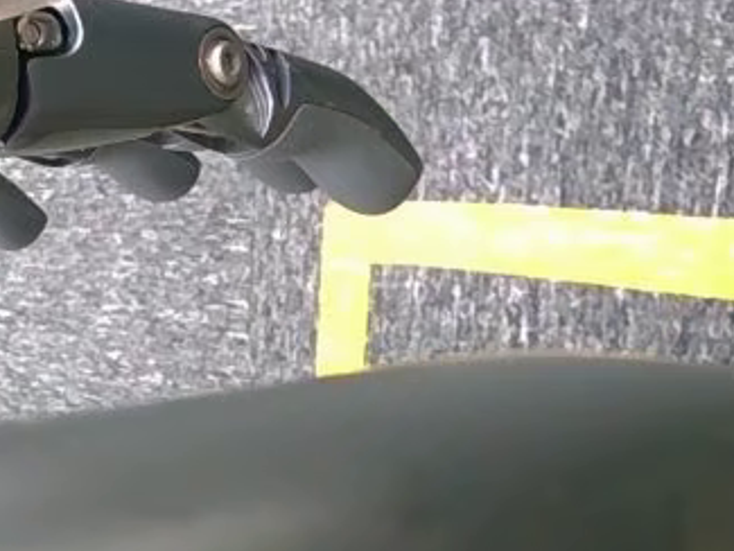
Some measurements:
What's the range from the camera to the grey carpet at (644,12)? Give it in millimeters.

699

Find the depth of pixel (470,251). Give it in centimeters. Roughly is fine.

77

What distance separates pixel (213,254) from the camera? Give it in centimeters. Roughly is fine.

94

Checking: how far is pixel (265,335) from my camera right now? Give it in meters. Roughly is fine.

0.92

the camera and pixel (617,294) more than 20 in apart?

yes

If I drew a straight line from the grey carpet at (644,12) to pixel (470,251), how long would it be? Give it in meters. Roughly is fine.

0.19

